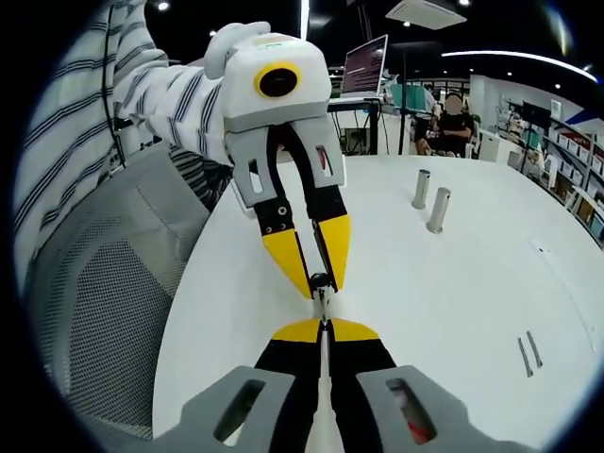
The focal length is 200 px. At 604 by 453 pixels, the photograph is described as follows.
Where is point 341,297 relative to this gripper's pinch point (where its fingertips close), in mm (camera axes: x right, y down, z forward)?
(21, 4, 62)

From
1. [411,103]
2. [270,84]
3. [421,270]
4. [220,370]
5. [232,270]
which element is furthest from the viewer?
[411,103]

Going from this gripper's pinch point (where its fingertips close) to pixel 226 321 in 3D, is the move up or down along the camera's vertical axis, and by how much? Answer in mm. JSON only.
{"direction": "down", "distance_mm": 28}

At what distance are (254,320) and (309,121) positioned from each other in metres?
0.180

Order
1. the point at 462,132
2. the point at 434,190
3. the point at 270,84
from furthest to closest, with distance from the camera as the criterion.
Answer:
the point at 462,132
the point at 434,190
the point at 270,84

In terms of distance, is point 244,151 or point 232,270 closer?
point 244,151

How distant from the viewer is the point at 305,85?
3.85 inches

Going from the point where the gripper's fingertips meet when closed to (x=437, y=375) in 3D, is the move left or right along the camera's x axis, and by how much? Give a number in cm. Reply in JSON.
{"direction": "right", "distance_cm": 9.6}

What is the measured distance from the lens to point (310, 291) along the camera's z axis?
0.125 m

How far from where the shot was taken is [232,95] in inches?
3.66

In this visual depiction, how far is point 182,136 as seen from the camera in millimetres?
161

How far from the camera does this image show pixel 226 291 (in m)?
0.201

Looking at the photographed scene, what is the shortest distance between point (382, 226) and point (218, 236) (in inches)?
9.72

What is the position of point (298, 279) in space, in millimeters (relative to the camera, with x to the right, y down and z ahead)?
(-10, 30, 121)

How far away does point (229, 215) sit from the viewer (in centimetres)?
33.2

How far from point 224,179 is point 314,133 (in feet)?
2.553

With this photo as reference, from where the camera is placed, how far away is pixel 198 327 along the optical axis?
0.531 ft

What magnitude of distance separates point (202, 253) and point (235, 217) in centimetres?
9.2

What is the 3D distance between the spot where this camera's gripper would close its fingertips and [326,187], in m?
0.091

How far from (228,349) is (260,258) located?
0.396 ft

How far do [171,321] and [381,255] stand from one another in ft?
0.853

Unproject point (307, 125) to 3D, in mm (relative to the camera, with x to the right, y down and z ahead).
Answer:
(-6, -78, 134)

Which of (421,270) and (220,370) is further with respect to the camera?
(421,270)

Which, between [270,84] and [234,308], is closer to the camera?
[270,84]

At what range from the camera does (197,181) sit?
1.966 feet

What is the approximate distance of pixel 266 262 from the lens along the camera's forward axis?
0.767ft

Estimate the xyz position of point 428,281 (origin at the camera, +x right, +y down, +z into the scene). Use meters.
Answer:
(0.124, 0.056, 0.189)
